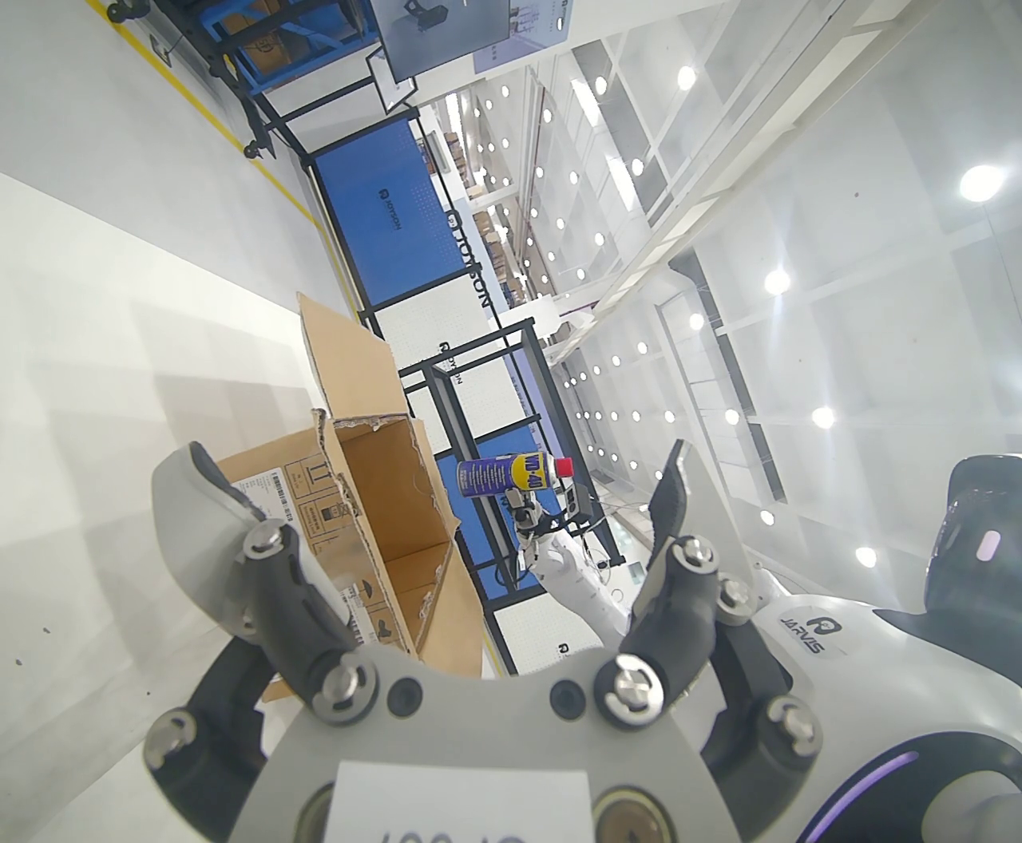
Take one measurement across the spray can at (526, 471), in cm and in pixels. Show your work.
Real span ≈ 19.7 cm
Opposite edges: (457, 480), (572, 466)
Span in pixels = √((572 - 457)² + (480 - 466)²) = 116 px
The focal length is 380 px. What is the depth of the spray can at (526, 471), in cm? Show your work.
Distance = focal length · real span / span in pixels = 380 · 19.7 / 116 = 64.5 cm
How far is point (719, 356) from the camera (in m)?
4.95
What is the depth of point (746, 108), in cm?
323.0
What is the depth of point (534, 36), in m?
2.88
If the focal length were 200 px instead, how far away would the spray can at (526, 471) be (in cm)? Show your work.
Distance = focal length · real span / span in pixels = 200 · 19.7 / 116 = 34.0 cm
